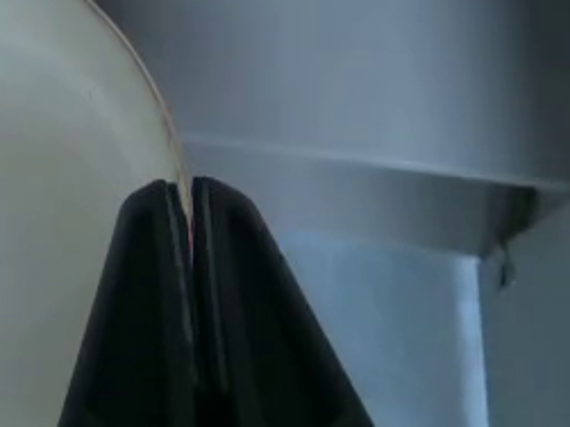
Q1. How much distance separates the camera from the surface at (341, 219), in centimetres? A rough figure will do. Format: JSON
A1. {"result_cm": 79}

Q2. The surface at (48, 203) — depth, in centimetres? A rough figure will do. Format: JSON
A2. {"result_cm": 15}

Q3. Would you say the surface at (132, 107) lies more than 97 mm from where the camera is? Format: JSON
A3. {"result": true}

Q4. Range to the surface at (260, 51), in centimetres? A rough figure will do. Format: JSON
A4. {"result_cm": 54}

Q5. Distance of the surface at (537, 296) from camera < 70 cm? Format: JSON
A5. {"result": true}

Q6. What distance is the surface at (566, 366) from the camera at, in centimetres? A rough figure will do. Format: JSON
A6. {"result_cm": 47}

